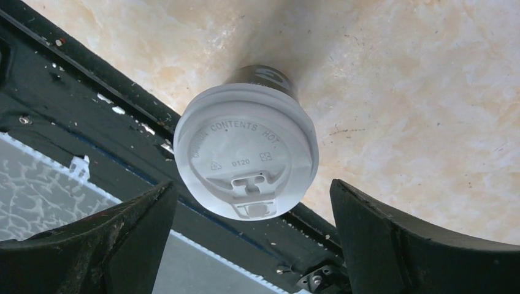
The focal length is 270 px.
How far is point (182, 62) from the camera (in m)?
0.226
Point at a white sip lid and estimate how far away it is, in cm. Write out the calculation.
Pixel: (246, 143)
Edges: (174, 151), (317, 151)
Size in the image = 317 - 174 = 143 px
Actual size: about 8.1 cm
Depth = focal length * actual size / size in the image = 270 * 8.1 / 143 = 15.3 cm
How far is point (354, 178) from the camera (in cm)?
27.9
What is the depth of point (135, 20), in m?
0.210
